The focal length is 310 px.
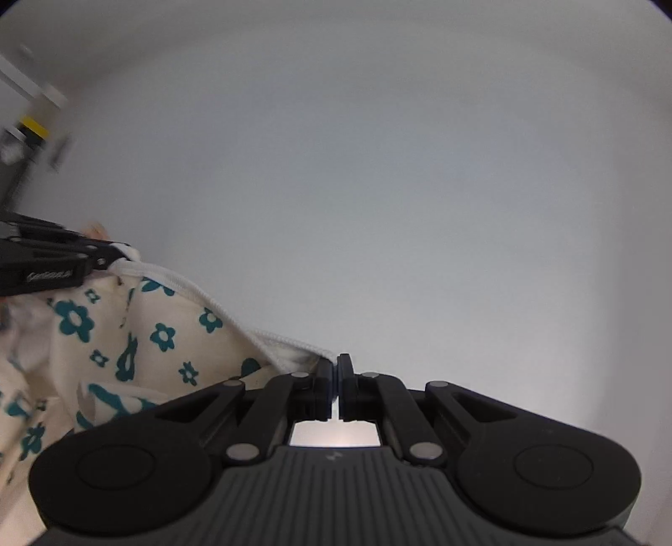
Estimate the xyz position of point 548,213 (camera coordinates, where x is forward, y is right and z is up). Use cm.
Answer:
(40.8, 33.6, 11.5)

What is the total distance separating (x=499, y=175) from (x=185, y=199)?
0.53m

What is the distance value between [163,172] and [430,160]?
0.49 metres

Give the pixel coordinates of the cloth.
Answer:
[126, 336]

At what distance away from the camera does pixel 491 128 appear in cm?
43.4

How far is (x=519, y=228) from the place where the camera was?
413 millimetres

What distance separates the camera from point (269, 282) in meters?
0.46

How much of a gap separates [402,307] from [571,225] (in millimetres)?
320

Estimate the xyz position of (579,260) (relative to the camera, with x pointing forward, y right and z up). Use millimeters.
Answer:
(394, 391, 41)

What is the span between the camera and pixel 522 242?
1.346ft

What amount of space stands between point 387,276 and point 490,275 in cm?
15.3

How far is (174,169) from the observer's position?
1.692ft

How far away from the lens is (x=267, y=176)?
47.8 centimetres

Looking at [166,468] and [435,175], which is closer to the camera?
[166,468]

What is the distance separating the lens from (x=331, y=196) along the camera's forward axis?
458 millimetres

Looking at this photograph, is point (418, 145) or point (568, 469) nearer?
point (568, 469)

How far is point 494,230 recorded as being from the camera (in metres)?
0.42

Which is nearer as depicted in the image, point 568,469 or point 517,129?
point 568,469

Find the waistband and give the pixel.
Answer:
[269, 340]
